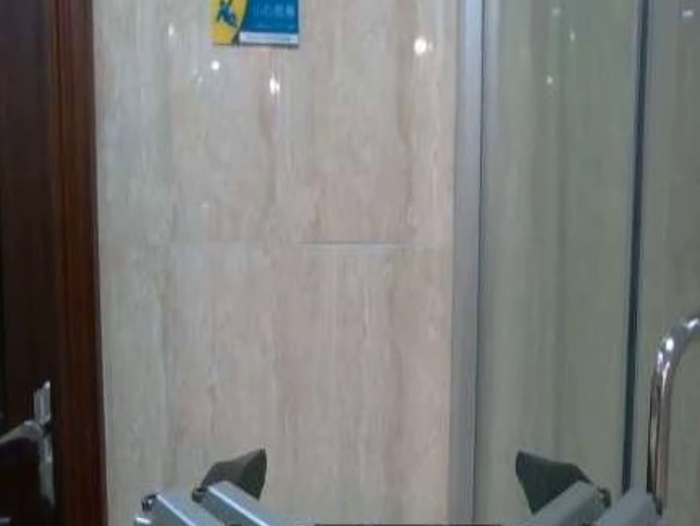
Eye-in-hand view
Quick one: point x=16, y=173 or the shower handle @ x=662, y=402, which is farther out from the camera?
point x=16, y=173
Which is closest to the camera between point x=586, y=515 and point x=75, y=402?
point x=586, y=515
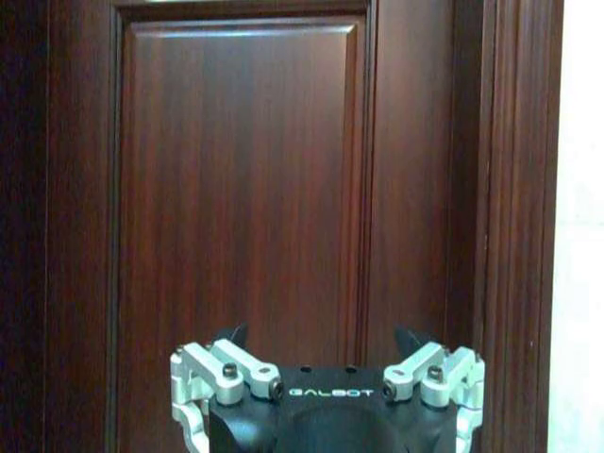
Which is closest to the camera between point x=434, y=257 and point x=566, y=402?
point x=566, y=402
